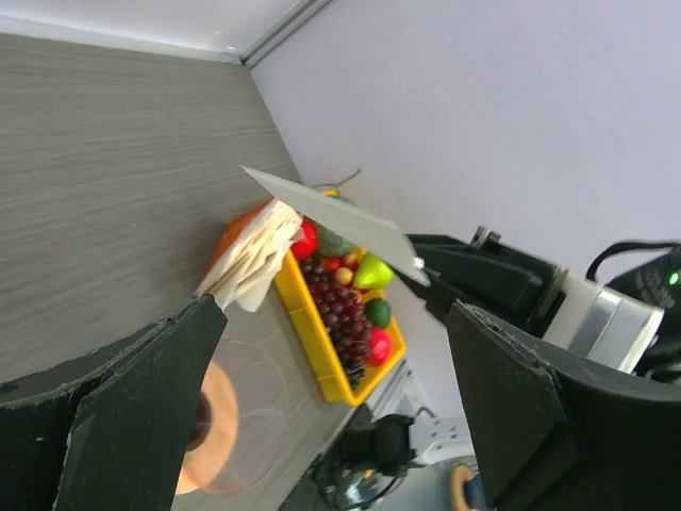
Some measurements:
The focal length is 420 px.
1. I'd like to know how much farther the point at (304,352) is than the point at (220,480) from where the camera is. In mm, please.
369 mm
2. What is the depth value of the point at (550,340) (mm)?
227 mm
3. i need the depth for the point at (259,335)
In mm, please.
660 mm
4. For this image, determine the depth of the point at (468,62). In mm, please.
737 mm
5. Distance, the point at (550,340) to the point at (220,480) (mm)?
297 mm
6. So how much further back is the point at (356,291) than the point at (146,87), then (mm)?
134 mm
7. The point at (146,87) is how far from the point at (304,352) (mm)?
501 mm
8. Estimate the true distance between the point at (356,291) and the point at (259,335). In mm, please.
209 mm
